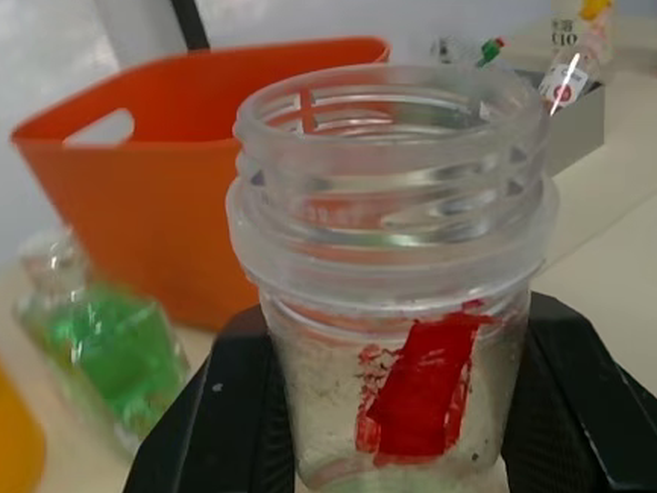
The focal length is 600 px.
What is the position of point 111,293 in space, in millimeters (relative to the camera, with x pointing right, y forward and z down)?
(-117, 321, 25)

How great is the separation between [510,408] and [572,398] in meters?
0.016

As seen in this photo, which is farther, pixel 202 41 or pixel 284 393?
pixel 202 41

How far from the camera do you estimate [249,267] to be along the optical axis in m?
0.071

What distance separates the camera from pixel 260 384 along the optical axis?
0.222 feet

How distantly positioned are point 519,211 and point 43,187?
0.375m

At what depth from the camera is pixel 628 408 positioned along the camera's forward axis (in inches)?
2.44

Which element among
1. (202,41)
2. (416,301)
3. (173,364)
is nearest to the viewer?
(416,301)

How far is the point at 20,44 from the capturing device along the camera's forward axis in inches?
25.04

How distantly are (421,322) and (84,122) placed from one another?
461mm

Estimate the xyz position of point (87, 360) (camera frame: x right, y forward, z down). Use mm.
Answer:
(-120, 296, 57)

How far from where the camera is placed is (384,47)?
371 millimetres

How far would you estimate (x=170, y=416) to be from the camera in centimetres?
6.5

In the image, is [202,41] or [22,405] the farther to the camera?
[202,41]

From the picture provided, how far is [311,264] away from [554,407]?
30 mm

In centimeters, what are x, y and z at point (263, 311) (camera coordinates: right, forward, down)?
(-0.8, 7.5, 0.8)

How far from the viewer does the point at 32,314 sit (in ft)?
1.000

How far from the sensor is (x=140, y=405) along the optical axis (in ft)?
1.037

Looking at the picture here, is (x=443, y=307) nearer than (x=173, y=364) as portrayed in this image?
Yes

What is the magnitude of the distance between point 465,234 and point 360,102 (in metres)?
0.027

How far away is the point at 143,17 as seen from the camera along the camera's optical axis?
27.39 inches

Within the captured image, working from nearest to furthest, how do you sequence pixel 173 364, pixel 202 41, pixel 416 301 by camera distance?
pixel 416 301, pixel 173 364, pixel 202 41
